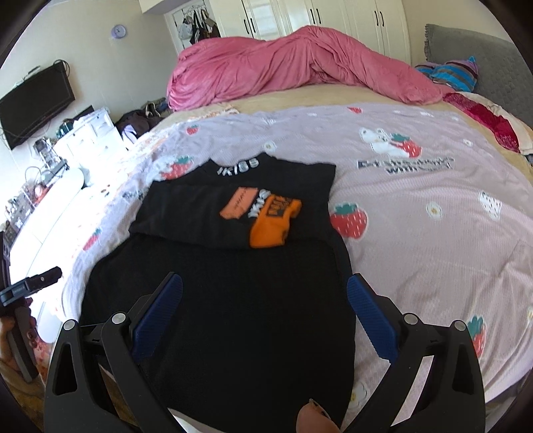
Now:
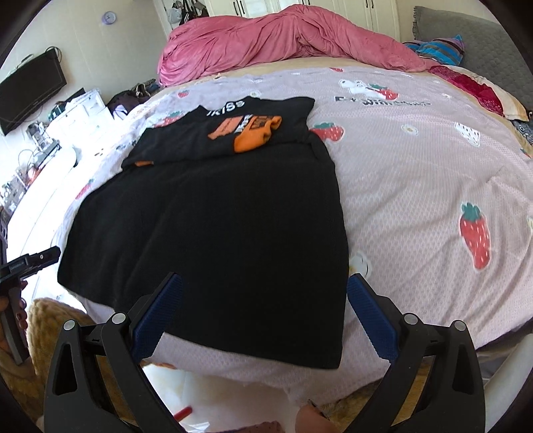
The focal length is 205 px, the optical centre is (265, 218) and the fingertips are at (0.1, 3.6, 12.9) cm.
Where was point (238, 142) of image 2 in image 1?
[254, 235]
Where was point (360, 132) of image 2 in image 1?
[384, 221]
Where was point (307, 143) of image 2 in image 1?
[329, 246]
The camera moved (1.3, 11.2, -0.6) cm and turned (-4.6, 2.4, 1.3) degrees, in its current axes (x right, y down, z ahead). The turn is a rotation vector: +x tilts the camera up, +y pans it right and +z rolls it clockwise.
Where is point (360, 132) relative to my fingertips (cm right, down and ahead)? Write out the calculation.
Same point in image 1: (384, 221)
Lens distortion: too large to triangulate
Depth by eye: about 26.9 cm
Right of the camera: about 14.7 cm
Down from the camera: about -13.1 cm
Offset = (right, down, depth) - fingertips = (14.7, -13.1, 26.9) - (0.1, 3.6, 12.9) = (14.6, -16.7, 14.0) cm
Is that point where the fingertips would close? no
